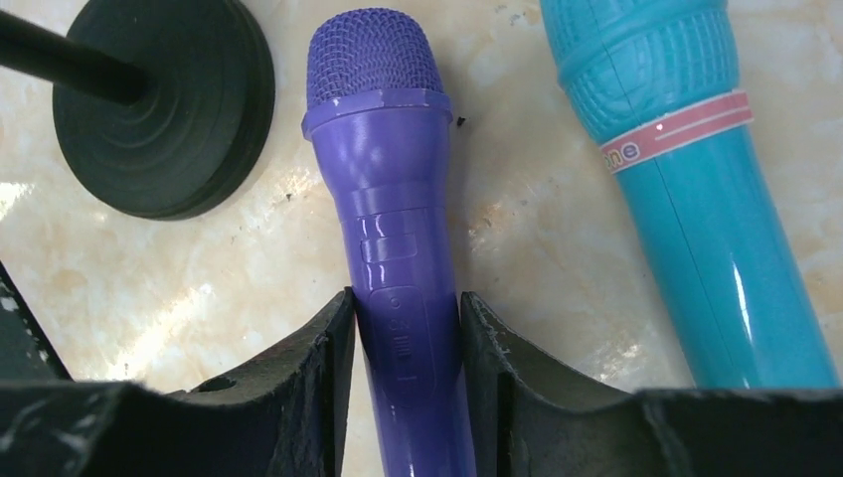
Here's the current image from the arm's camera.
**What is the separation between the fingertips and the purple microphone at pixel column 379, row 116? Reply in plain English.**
The purple microphone at pixel column 379, row 116 lies roughly 0.063 m from the fingertips.

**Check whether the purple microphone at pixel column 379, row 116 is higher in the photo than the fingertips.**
Yes.

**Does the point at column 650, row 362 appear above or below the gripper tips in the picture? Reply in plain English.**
The point at column 650, row 362 appears below the gripper tips in the picture.

